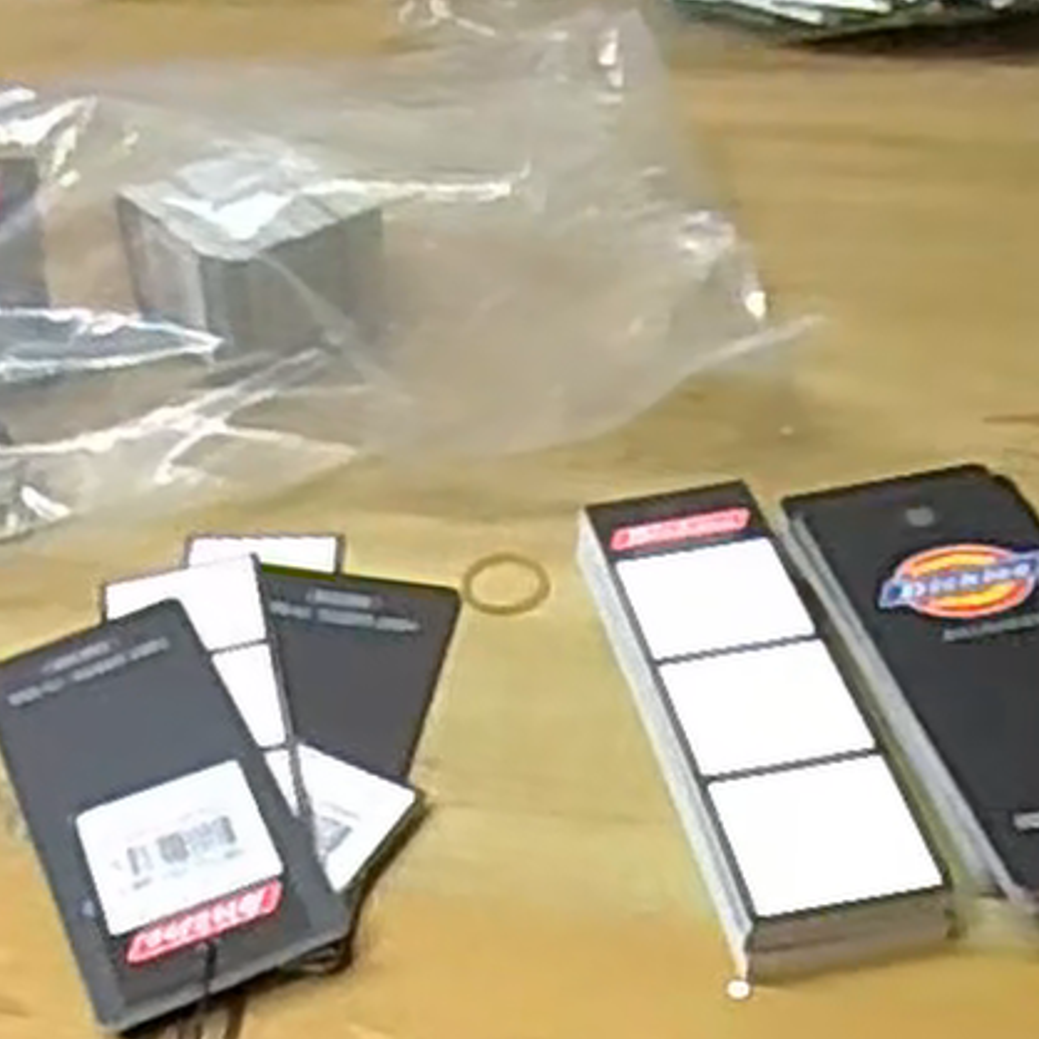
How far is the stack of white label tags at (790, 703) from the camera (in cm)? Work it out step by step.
Edges: (672, 490), (856, 965)
Physical size ≈ 10.3 cm
Apparent size = √((856 − 672)² + (965 − 490)²) = 509 px
Focal length ≈ 1930 px
Depth = focal length × physical size ÷ apparent size = 1930 × 10.3 ÷ 509 = 39.1 cm
